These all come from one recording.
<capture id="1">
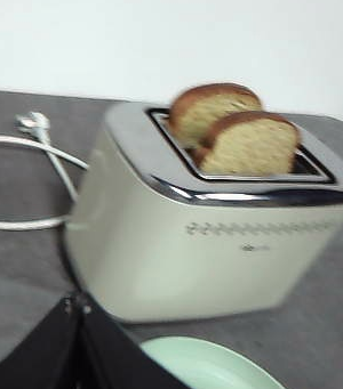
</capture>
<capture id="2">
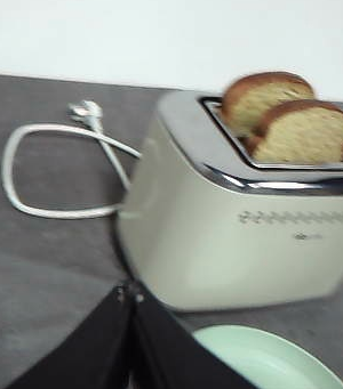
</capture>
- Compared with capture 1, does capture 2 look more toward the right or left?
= left
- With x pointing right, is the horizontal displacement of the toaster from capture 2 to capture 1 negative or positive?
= negative
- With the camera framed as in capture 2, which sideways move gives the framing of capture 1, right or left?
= right
